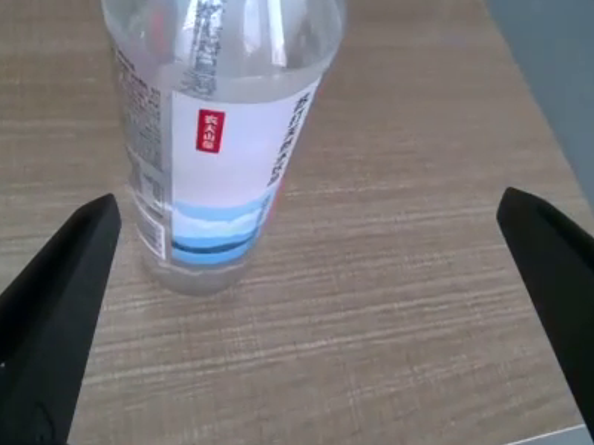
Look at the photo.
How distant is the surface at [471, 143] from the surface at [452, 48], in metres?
roughly 0.083 meters
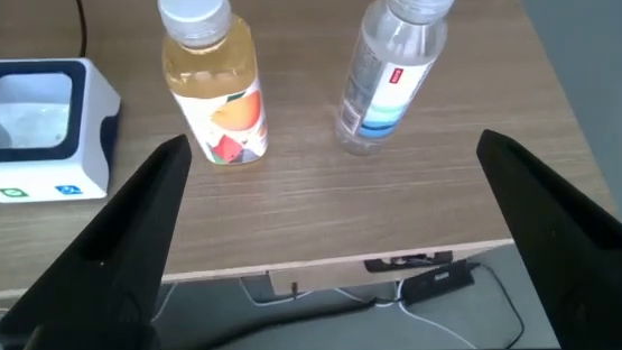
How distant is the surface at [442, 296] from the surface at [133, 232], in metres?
roughly 1.167 meters
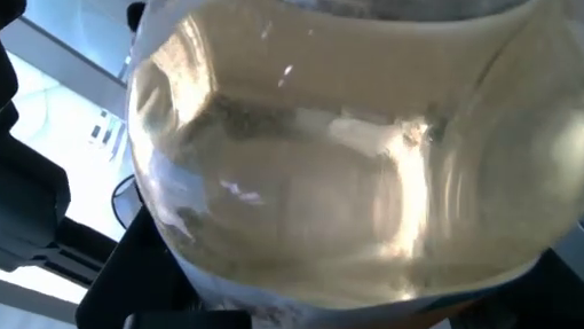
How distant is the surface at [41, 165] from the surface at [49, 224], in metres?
roughly 0.044 meters
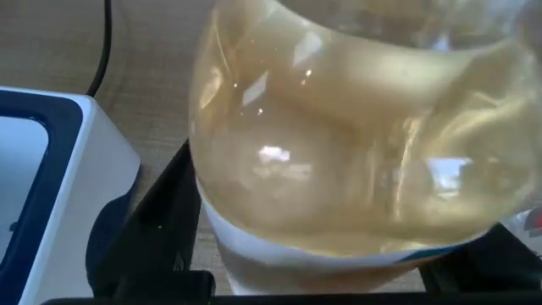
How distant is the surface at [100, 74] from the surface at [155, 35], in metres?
roughly 0.060 meters
